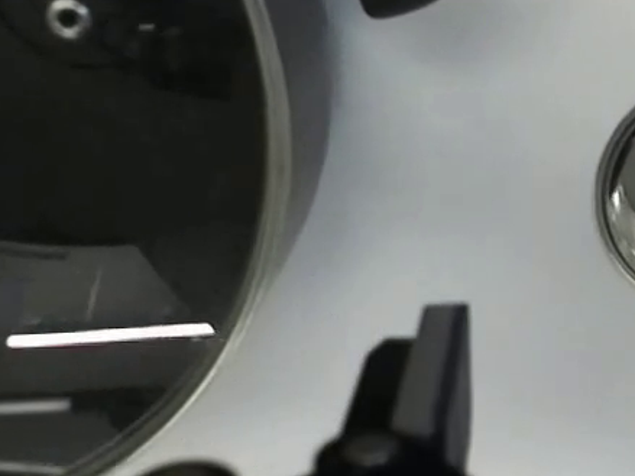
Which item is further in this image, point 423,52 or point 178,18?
point 423,52

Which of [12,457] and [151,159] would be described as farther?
[12,457]

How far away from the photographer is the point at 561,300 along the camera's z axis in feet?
1.327

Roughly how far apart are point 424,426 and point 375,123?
28.2 cm

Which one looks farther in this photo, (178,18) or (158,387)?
(158,387)

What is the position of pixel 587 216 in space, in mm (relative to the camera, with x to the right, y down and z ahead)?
(101, -8, 391)

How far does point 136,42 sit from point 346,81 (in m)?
0.110

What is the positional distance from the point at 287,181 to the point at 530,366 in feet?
0.513

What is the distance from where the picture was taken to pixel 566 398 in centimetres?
41.7

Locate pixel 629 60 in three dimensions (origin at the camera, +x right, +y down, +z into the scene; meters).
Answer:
(0.111, -0.064, 0.368)

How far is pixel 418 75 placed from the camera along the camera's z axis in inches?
15.32

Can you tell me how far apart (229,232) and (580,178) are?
0.452 ft

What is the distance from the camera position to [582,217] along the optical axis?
0.392 meters

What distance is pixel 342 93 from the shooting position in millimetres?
398

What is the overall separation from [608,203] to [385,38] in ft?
0.334

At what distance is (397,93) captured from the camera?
15.47 inches

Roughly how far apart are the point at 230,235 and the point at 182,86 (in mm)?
47

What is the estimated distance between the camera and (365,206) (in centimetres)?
41.0

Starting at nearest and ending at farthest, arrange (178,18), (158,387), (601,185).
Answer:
(178,18) → (158,387) → (601,185)

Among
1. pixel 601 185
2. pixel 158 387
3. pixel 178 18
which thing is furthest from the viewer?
pixel 601 185

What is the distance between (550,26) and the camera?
0.371 meters

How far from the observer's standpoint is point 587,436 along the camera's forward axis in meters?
0.421

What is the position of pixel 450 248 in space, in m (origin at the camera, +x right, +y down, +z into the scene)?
(0.051, 0.004, 0.408)
